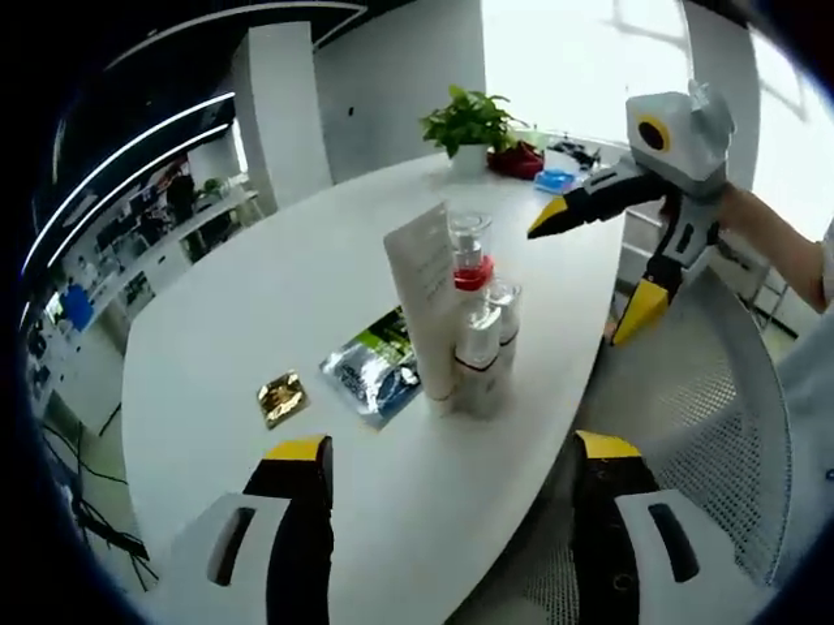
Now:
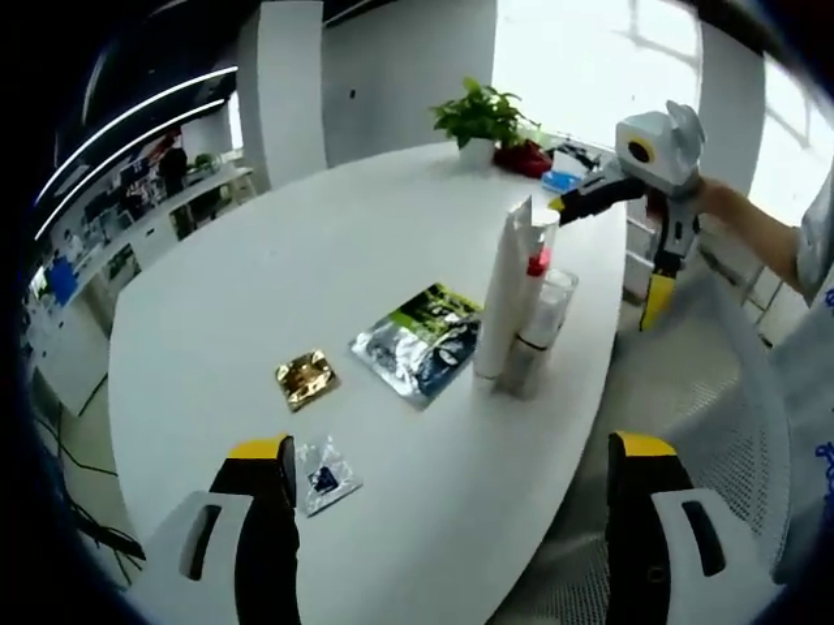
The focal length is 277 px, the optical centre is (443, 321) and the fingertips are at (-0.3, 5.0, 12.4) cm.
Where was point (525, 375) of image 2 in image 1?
[475, 396]
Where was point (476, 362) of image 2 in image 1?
[421, 383]
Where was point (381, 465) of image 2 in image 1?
[343, 480]
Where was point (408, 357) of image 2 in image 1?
[371, 377]
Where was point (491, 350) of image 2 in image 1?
[432, 372]
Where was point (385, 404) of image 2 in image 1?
[346, 423]
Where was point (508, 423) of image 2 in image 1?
[467, 443]
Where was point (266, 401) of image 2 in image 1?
[247, 419]
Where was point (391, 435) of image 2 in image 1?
[349, 453]
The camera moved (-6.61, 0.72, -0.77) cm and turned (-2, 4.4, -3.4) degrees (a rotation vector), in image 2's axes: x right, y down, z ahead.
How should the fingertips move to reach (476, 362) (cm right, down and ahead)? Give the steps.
In image 1: (421, 383)
Lens distortion: small
Corrected for the turn = (421, 383) rotated by (2, -4.4, 3.4) degrees = (396, 371)
Disparity in x = 396 − 476 = -80 px
Pixels from centre = 396 − 443 = -47 px
Depth = (focal length × move right − pixels from centre × move ahead) / disparity = (277 × (-6.61) − (-47) × (-0.77)) / (-80) = (-1830.97 − 36.19) / (-80) = -1867.16 / (-80) = 23.3 cm
Right of the camera = (x − centre x) × depth / focal length = (476 − 443) × 23.3 / 277 = 2.8 cm
Down from the camera = (y − centre y) × depth / focal length = (362 − 321) × 23.3 / 277 = 3.4 cm
Offset = (right, down, depth) − fingertips = (2.8, 3.4, 23.3) − (-0.3, 5.0, 12.4) = (3.1, -1.6, 10.9) cm
Between the fingers? no
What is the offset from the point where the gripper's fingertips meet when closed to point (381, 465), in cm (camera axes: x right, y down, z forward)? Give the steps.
In image 1: (343, 480)
Lens distortion: too large to triangulate
Depth by eye ≈ 21.1 cm
Right of the camera ≈ -5.4 cm
Down from the camera ≈ 12.5 cm
Offset = (right, down, depth) − fingertips = (-5.4, 12.5, 21.1) − (-0.3, 5.0, 12.4) = (-5.1, 7.5, 8.7) cm
Between the fingers? no
